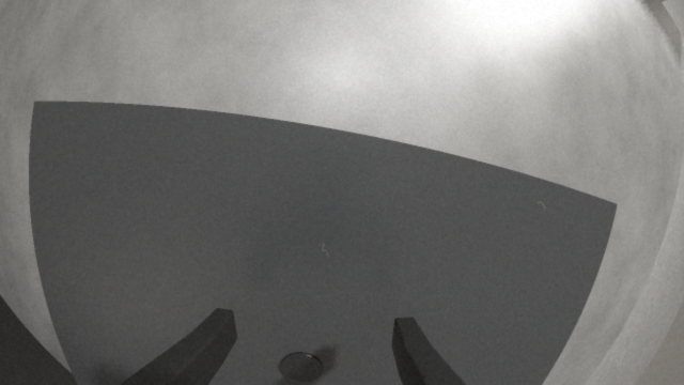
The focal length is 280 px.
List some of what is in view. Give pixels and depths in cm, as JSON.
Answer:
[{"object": "coin", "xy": [301, 367], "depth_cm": 12.6}]

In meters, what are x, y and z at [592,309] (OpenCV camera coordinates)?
(0.184, 0.086, 0.132)

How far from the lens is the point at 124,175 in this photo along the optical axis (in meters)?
0.112

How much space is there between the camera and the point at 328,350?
127 millimetres

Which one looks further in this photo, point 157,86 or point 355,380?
point 355,380

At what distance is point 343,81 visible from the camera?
4.28 inches

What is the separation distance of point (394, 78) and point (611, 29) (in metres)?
0.178

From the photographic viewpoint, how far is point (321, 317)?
0.406ft

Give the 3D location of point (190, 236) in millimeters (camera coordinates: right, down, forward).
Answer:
(-71, 21, 117)

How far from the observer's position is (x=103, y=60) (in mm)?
102

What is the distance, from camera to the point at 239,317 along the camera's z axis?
0.123 m

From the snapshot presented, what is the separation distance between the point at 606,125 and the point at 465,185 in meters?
0.115

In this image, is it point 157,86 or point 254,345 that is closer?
point 157,86

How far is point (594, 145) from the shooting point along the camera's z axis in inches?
4.52

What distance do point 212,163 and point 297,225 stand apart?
0.046 metres

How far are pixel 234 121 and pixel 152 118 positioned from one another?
0.148ft

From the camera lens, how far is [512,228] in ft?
0.393
